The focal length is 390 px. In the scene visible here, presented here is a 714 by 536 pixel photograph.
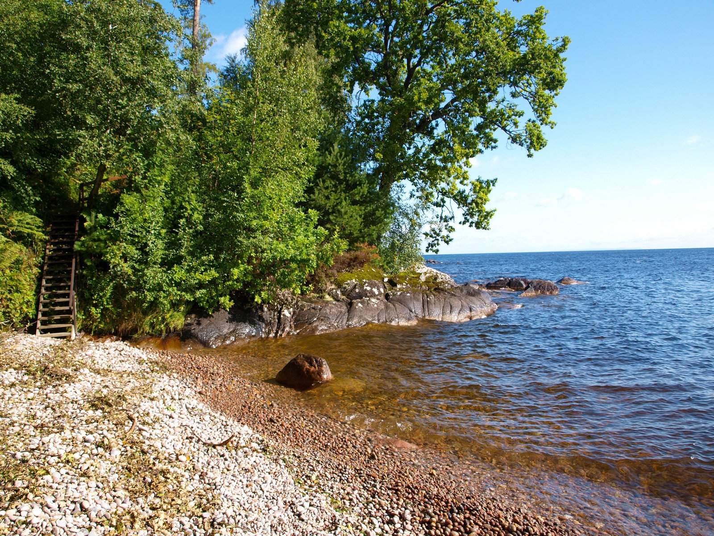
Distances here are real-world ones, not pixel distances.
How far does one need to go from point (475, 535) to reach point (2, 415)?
8.61 metres

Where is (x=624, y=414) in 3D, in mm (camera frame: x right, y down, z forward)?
(7679, 4215, 11227)

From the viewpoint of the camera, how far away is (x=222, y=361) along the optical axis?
1422 centimetres

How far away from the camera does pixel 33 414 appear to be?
7.45 meters

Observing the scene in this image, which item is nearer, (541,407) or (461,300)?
(541,407)

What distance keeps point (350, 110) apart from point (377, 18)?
561 centimetres

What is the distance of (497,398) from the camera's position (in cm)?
1212

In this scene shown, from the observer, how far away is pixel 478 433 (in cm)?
975

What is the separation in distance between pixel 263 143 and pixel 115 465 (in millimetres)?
14569

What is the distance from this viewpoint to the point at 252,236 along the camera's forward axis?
16.8m

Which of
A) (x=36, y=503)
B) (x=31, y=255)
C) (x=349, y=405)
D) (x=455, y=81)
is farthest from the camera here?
(x=455, y=81)

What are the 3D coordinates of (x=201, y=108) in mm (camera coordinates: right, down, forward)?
(-7389, -7558, 18500)

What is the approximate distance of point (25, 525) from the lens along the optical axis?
15.9 feet

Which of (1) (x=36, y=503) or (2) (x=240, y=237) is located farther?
(2) (x=240, y=237)

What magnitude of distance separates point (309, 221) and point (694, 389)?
16.1 metres

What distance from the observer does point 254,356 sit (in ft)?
50.6

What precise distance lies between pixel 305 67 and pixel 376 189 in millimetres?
8810

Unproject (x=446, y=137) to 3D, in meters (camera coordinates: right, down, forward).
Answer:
(5.36, -7.83, 23.52)

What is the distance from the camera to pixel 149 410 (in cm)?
847

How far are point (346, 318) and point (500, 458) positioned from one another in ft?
42.2

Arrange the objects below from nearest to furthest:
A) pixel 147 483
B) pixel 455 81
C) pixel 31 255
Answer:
pixel 147 483
pixel 31 255
pixel 455 81

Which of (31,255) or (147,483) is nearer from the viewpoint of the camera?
(147,483)

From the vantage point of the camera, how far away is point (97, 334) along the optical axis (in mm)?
15219
